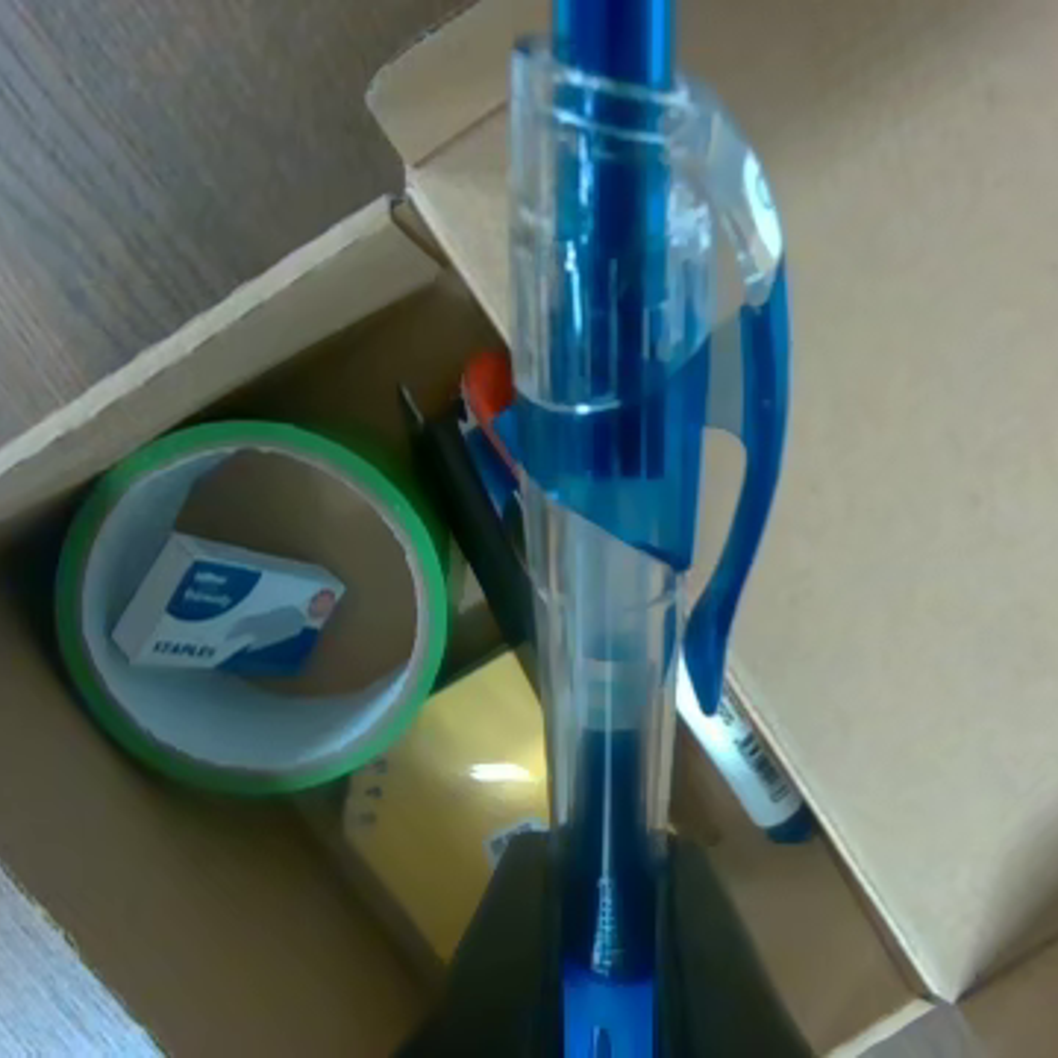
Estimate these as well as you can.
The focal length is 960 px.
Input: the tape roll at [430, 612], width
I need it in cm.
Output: Approx. 8.9 cm.
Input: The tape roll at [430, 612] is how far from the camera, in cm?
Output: Approx. 22.2 cm.
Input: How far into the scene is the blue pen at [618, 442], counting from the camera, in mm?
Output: Approx. 71 mm.
